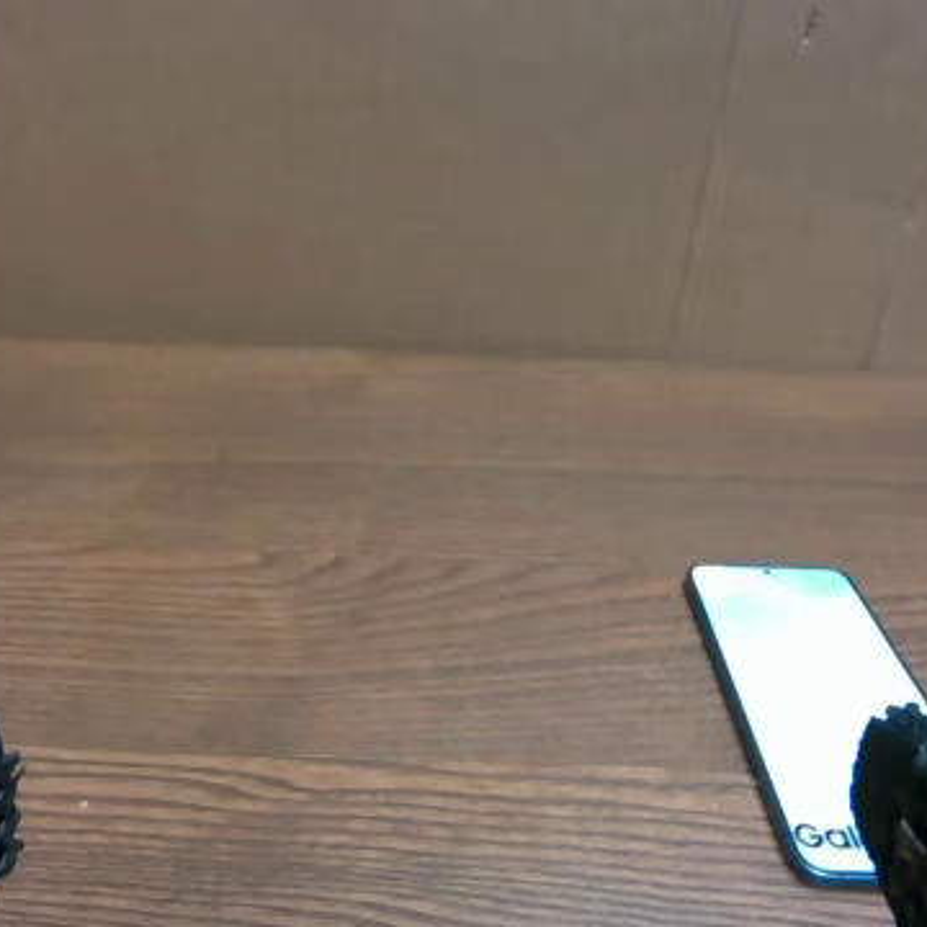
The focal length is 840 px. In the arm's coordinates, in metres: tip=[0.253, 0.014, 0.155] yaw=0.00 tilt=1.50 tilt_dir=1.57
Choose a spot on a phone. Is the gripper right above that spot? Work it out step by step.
Phone: at (809, 665)
Going straight down, the gripper lands: below the image
Error right in the image ≈ 0.165 m
Error up in the image ≈ 0.183 m
Image right, in the arm's axes = (cos(yaw), sin(yaw)) = (cos(0.00), sin(0.00)) = (1.000, 0.000)
Image up, in the arm's axes = (-sin(yaw), cos(yaw)) = (0.000, 1.000)
Move = error right × image right + error up × image up = 0.165 × (1.000, 0.000) + 0.183 × (0.000, 1.000) = (0.165, 0.183) m
New position = tip + move = (0.253, 0.014) + (0.165, 0.183) = (0.418, 0.197) m
Distance to move = √(0.165² + 0.183²) = 0.246 m
Lined up (within 0.02 m)? 0.246 ≥ 0.02, so no
